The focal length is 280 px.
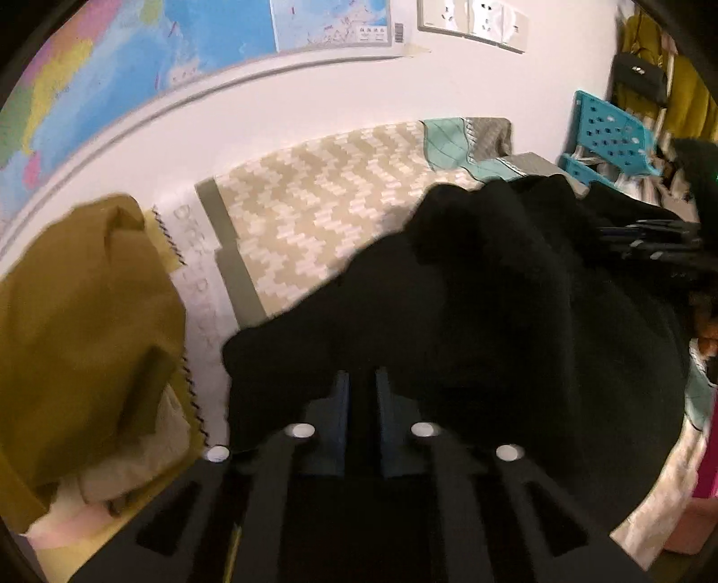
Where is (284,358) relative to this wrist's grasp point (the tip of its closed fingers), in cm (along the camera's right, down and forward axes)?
(-3.6, -0.7, 0.9)

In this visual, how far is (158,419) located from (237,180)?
0.776 feet

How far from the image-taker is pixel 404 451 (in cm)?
7.0

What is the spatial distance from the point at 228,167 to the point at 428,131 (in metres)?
0.26

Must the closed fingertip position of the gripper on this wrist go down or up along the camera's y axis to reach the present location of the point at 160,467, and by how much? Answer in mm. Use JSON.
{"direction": "down", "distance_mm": 59}

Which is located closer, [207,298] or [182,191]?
[207,298]

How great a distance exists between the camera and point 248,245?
0.739 ft

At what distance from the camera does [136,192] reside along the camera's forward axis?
7.81 inches

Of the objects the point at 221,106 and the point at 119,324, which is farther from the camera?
the point at 221,106

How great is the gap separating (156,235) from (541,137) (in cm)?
75.3

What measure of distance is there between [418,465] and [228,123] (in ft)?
0.99

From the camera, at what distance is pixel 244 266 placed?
0.21 meters

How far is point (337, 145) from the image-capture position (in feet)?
0.91

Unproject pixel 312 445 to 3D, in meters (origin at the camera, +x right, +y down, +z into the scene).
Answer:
(-0.012, 0.041, 0.072)

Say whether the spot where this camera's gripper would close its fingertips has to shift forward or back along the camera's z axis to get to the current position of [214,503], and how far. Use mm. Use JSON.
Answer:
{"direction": "back", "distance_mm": 86}

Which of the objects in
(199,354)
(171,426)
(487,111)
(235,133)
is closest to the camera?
(171,426)

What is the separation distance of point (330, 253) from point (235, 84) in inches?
7.70

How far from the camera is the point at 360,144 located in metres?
0.29

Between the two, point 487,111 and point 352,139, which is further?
point 487,111

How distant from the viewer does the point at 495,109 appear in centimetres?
34.3

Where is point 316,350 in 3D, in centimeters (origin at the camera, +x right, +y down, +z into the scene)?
(-2.0, 2.3, 13.9)

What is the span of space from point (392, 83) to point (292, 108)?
0.425ft

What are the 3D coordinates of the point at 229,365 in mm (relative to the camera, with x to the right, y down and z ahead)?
(-73, 35, 146)

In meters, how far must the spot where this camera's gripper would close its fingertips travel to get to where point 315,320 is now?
0.04

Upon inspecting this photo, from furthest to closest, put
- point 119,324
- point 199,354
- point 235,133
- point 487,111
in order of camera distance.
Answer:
point 487,111
point 235,133
point 199,354
point 119,324

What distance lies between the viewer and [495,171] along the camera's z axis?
0.945 feet

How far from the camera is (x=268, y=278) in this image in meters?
0.20
